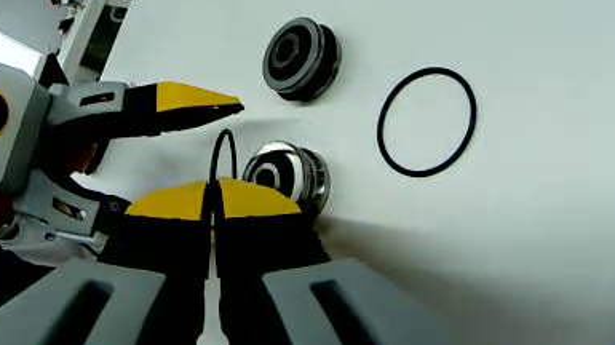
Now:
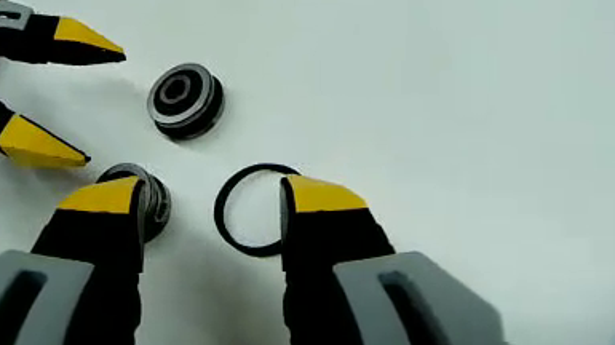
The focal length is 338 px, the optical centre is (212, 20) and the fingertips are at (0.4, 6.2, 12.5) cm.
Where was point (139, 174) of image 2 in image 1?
[285, 149]
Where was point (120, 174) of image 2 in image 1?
[265, 157]
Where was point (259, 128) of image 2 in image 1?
[385, 47]
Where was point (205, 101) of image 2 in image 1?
[318, 47]
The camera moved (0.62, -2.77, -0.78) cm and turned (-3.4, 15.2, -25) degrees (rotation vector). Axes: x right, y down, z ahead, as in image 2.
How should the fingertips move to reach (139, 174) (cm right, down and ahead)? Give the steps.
In image 1: (285, 149)
Lens distortion: too large to triangulate
Depth ≈ 15.3 cm
Right of the camera ≈ -3.6 cm
Down from the camera ≈ 7.7 cm
From the fingertips = (right, down, depth) - fingertips = (-3.6, 7.7, 15.3) - (0.4, 6.2, 12.5) = (-4.0, 1.5, 2.8) cm
Would the fingertips close on that exact spot? no
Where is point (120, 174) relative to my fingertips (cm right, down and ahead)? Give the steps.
In image 1: (265, 157)
Lens distortion: too large to triangulate
Depth ≈ 15.8 cm
Right of the camera ≈ -4.8 cm
Down from the camera ≈ 8.0 cm
From the fingertips = (right, down, depth) - fingertips = (-4.8, 8.0, 15.8) - (0.4, 6.2, 12.5) = (-5.2, 1.8, 3.3) cm
Would the fingertips close on that exact spot? no
